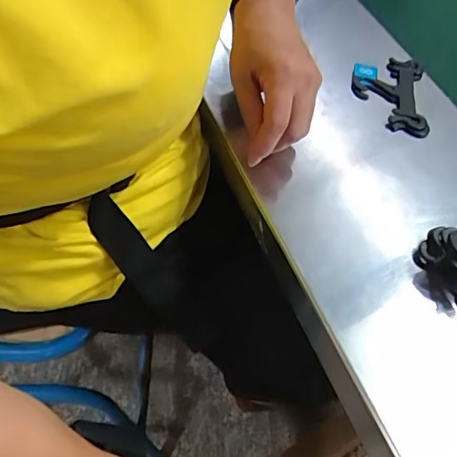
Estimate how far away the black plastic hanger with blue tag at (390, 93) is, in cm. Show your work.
Edge pixels: (391, 57), (391, 131)
Physical span ≈ 7.5 cm
Apparent span = 131 - 57 = 74 px
Focal length ≈ 490 px
Depth = focal length × physical span / apparent span = 490 × 7.5 / 74 = 49.7 cm
